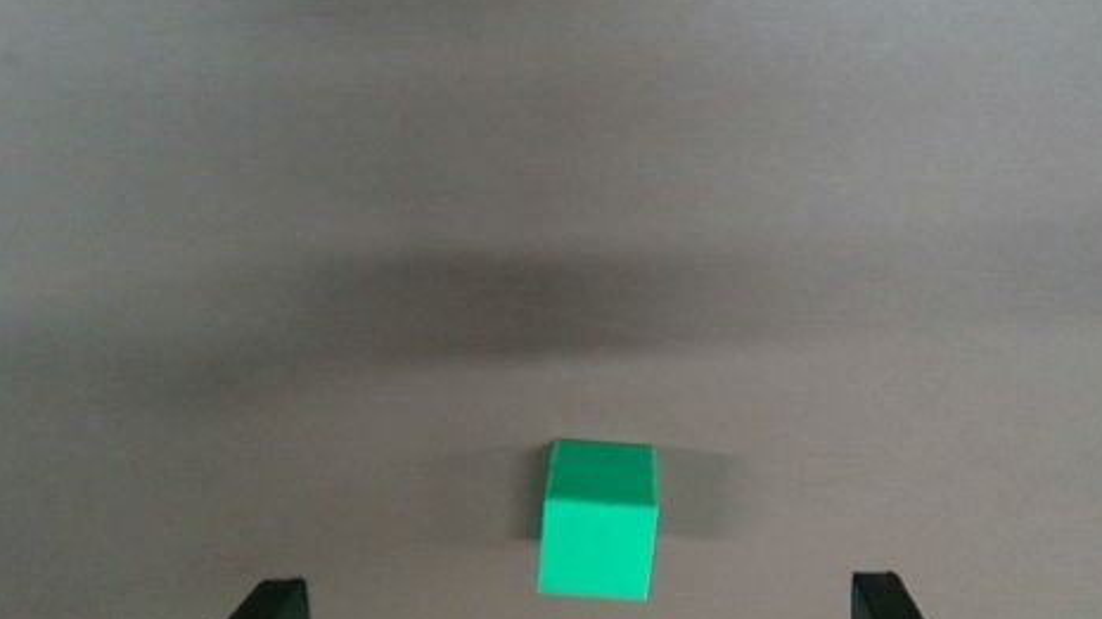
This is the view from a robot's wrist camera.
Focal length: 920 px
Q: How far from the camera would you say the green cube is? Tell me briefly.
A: The depth is 11.6 inches.
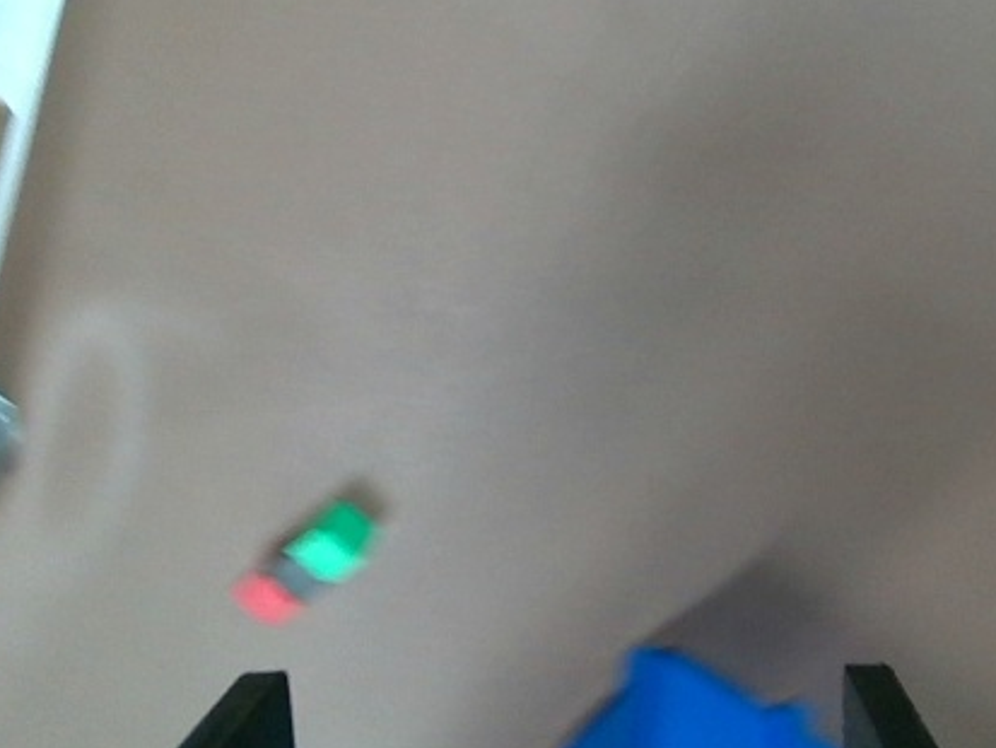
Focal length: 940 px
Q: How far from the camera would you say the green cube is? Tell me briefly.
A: The depth is 24.9 inches.
